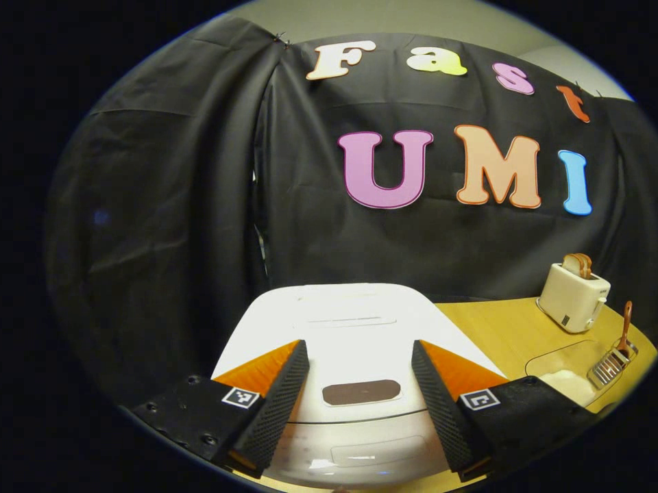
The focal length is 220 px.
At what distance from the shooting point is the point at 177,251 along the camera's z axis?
425mm

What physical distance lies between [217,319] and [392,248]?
0.599 meters

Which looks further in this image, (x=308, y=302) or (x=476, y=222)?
(x=476, y=222)

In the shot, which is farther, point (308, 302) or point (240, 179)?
point (240, 179)

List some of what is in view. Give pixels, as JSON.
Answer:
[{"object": "rice cooker", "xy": [343, 342]}]

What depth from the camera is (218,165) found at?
536 millimetres

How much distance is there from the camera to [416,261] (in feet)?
2.147

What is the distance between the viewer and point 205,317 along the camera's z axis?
0.509 m

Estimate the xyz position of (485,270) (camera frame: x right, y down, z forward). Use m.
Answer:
(0.509, 0.088, 0.581)

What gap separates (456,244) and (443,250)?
0.161 feet

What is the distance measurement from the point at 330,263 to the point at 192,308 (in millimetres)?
447

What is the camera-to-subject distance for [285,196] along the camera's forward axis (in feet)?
2.219

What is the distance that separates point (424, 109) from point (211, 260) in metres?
0.808

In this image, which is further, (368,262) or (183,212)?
(368,262)

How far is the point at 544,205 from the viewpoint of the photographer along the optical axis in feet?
1.447

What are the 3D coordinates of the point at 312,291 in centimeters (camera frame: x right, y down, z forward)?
(-2.4, 7.0, 29.8)

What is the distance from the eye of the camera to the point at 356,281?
0.705m

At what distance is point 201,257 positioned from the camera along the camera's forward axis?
0.514 m
